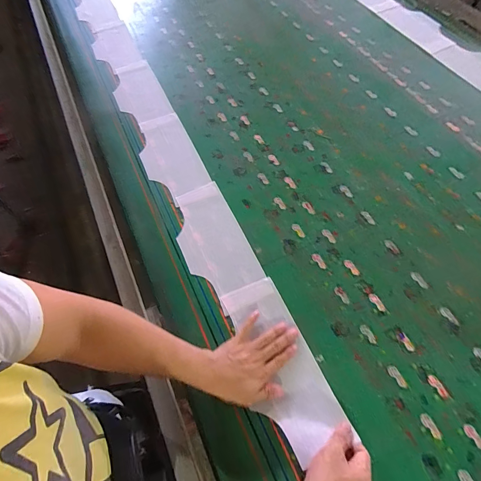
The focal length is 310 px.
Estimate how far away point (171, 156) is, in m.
0.793
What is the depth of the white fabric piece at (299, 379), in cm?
54.8
